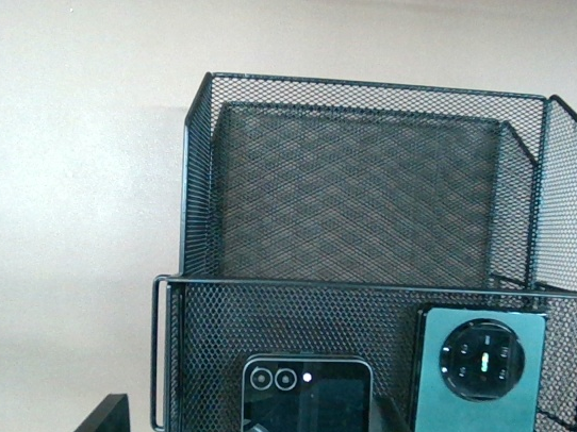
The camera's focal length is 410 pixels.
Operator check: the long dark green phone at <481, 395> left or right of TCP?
Right.
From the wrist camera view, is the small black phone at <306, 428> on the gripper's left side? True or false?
False.
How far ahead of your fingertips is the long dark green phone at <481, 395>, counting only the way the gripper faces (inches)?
2.3 in.
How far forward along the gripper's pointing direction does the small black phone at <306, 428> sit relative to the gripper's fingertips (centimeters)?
6.0 cm.
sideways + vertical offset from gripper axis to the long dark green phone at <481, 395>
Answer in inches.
Right by 4.8 in, then down by 0.9 in.
